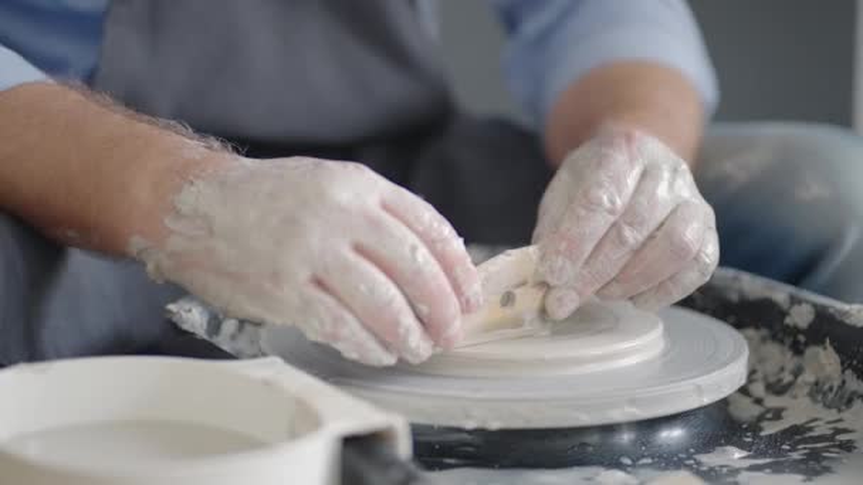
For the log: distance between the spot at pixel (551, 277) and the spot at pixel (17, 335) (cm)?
about 28.3cm
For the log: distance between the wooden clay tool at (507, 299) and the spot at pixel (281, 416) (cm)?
about 20.3cm
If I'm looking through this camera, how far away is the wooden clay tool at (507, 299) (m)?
about 0.941m
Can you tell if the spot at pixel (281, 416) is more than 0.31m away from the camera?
yep
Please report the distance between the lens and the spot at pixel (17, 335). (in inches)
about 36.8in
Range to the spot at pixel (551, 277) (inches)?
about 37.5in
